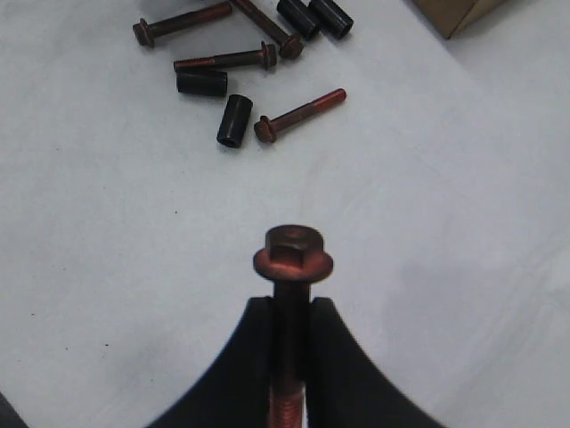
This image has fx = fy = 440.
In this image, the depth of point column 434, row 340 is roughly 290 mm.
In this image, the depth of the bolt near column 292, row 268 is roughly 100 mm.
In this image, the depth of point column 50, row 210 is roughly 292 mm.
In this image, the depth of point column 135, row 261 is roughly 288 mm.
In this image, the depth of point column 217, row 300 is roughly 286 mm.
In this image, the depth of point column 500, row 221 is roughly 313 mm.
